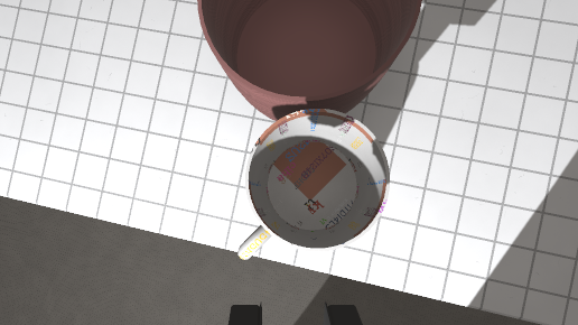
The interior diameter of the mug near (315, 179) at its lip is 7.7 centimeters.
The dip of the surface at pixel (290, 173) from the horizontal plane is 0°.
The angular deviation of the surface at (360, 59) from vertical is 90°.
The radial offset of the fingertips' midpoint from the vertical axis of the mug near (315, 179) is 5.8 centimeters.
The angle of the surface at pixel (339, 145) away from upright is 5°.
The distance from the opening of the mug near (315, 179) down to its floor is 8.1 centimeters.
